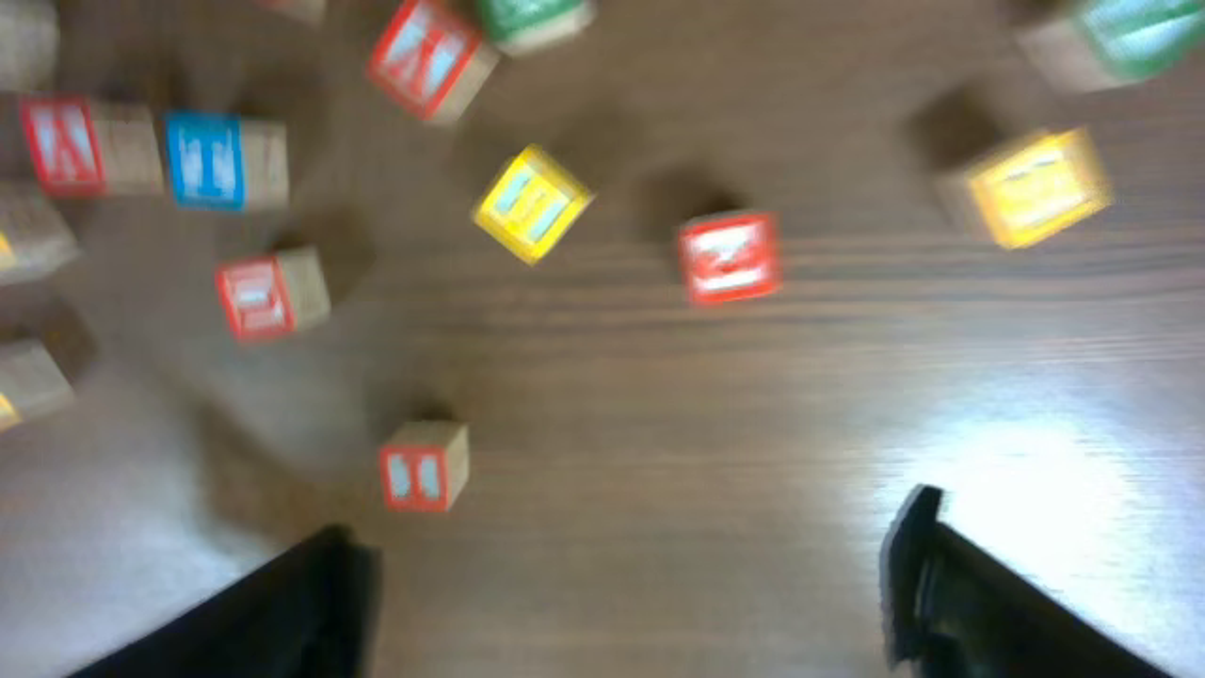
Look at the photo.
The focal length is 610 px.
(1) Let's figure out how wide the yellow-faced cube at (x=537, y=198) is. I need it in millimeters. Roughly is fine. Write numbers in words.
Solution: thirty-one millimetres
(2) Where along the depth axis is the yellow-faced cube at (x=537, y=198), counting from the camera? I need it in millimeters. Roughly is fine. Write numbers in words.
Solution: two hundred thirty-one millimetres
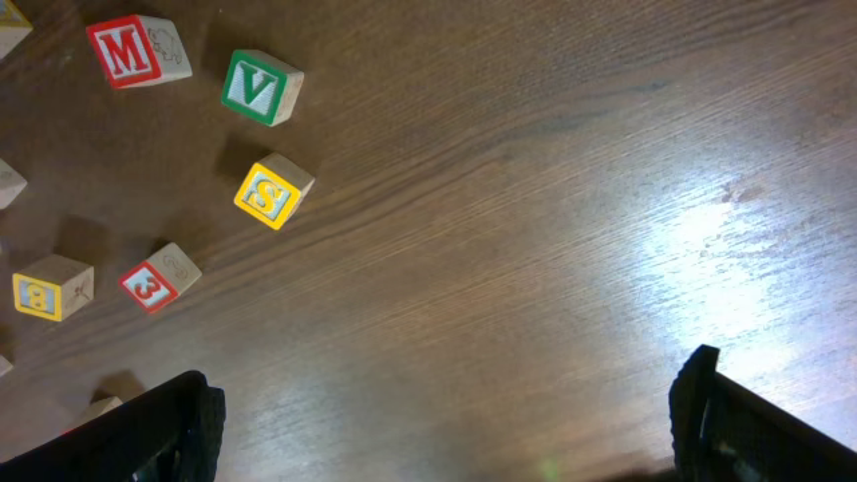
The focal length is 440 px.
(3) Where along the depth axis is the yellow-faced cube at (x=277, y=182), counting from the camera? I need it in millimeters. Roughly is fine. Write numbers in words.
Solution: two hundred forty-seven millimetres
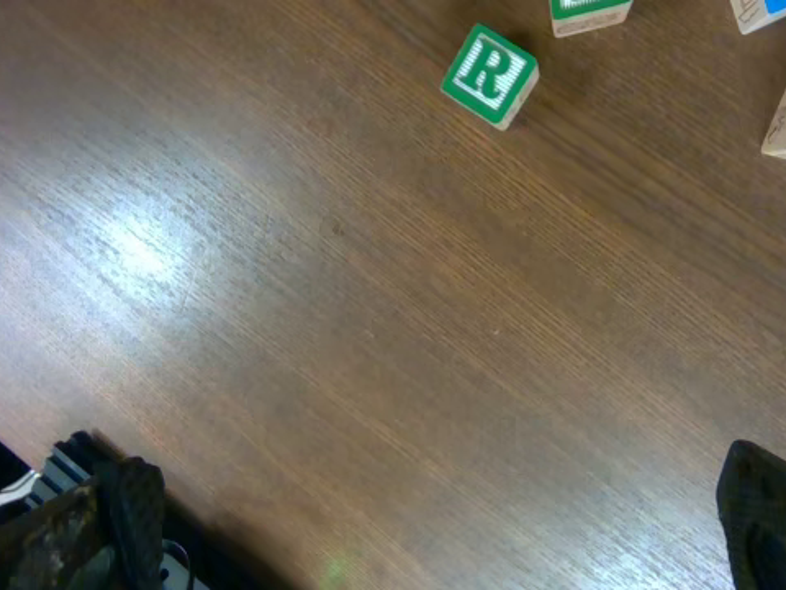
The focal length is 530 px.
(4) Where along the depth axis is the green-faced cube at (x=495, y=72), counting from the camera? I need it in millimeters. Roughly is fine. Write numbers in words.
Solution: two hundred sixteen millimetres
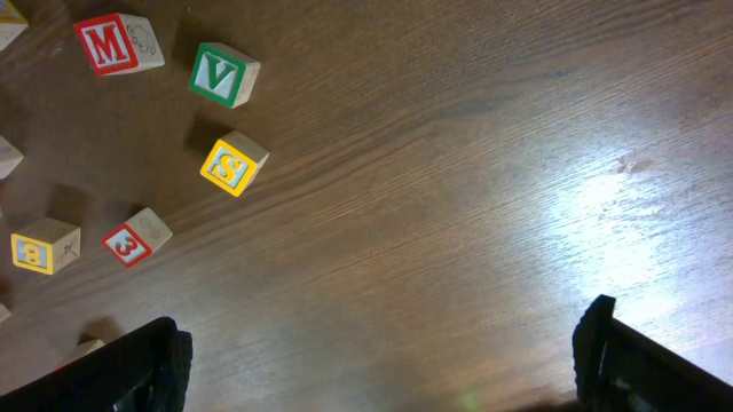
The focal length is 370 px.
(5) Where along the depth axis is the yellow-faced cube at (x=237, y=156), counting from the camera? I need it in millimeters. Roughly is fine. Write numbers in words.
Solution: two hundred forty-eight millimetres
